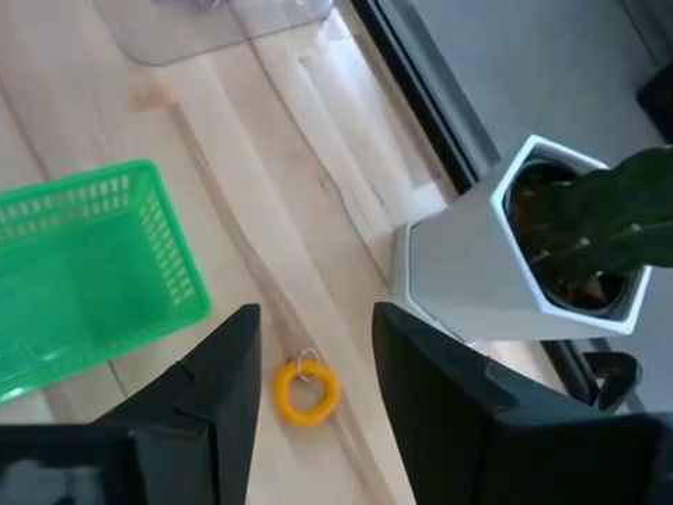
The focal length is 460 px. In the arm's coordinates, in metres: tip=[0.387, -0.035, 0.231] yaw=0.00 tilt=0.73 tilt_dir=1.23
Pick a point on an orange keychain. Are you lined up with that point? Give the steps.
Orange keychain: at (306, 390)
Spot straight below the gripper: (201, 374)
Offset right in the image ~ 0.081 m
Offset up in the image ~ -0.011 m
Image right, in the arm's axes = (cos(yaw), sin(yaw)) = (cos(0.00), sin(0.00)) = (1.000, 0.000)
Image up, in the arm's axes = (-sin(yaw), cos(yaw)) = (0.000, 1.000)
Move = offset right * image right + offset up * image up = 0.081 * (1.000, 0.000) + (-0.011) * (0.000, 1.000) = (0.081, -0.011) m
New position = tip + move = (0.387, -0.035) + (0.081, -0.011) = (0.468, -0.046) m
Length of the move = sqrt(0.081**2 + (-0.011)**2) = 0.082 m
Lined up (within 0.02 m)? 0.082 >= 0.02, so no
